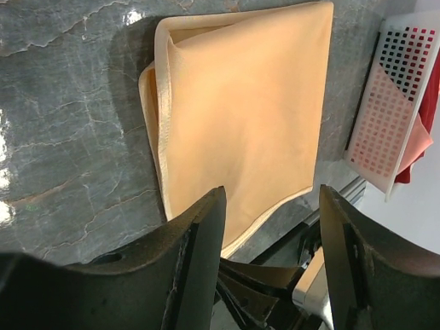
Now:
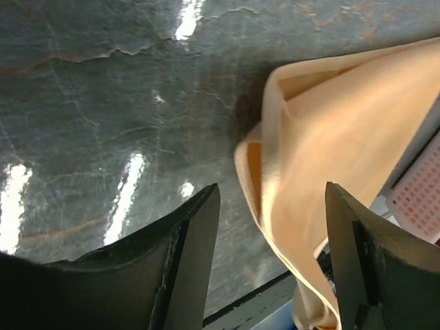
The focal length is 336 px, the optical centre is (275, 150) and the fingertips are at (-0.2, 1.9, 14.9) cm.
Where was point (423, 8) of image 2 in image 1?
out of view
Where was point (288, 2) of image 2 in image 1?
out of view
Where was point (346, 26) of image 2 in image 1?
[209, 3]
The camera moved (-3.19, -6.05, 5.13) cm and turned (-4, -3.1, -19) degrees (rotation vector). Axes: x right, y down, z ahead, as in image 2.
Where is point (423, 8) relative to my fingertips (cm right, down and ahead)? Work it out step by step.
Same point in image 1: out of view, so can't triangulate
Estimated depth: about 22.2 cm
Right of the camera: about 9.9 cm
Down from the camera: about -9.5 cm
From the fingertips = (right, down, depth) - fingertips = (9.9, -9.5, 22.2) - (-0.2, 1.9, 14.9) = (10.1, -11.4, 7.3) cm
Would closing now pinch that exact spot? no
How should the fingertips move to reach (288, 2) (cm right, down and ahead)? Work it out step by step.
Same point in image 1: out of view, so can't triangulate
Estimated depth: about 13.5 cm
Right of the camera = (x - centre x) * depth / focal length = (288 - 275) * 13.5 / 336 = 0.5 cm
Down from the camera = (y - centre y) * depth / focal length = (2 - 150) * 13.5 / 336 = -5.9 cm
From the fingertips = (right, down, depth) - fingertips = (0.5, -5.9, 13.5) - (-0.2, 1.9, 14.9) = (0.7, -7.8, -1.4) cm
Would closing now pinch that exact spot? no
